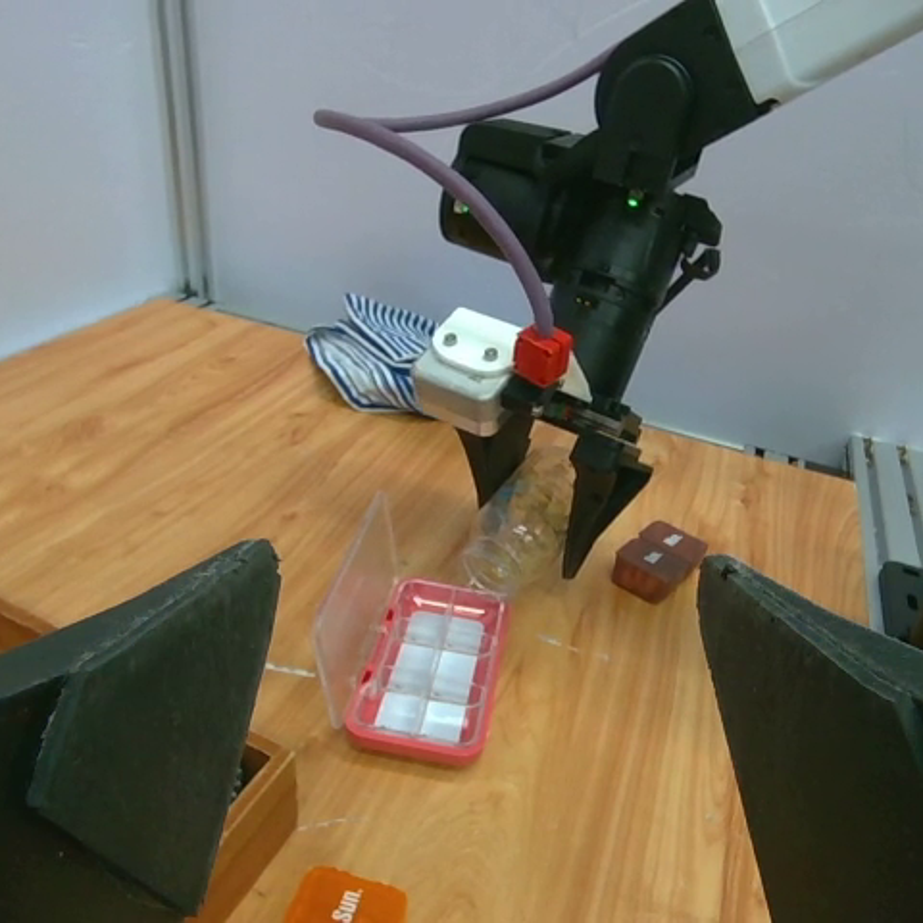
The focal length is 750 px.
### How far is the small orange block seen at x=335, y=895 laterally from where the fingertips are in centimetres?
5.1cm left

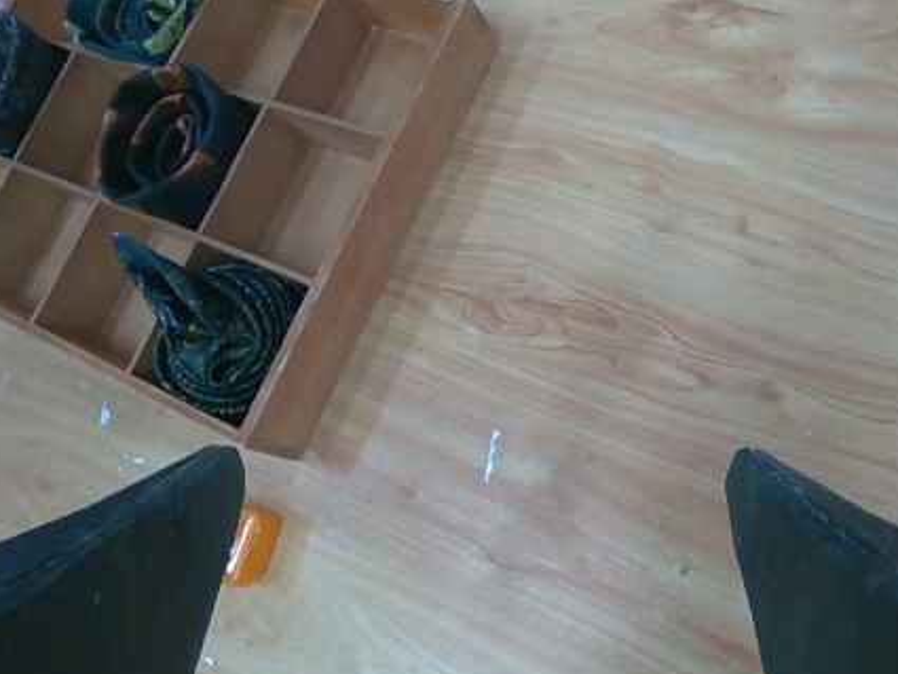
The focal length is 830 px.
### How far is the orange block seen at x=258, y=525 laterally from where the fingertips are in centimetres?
12.6cm left

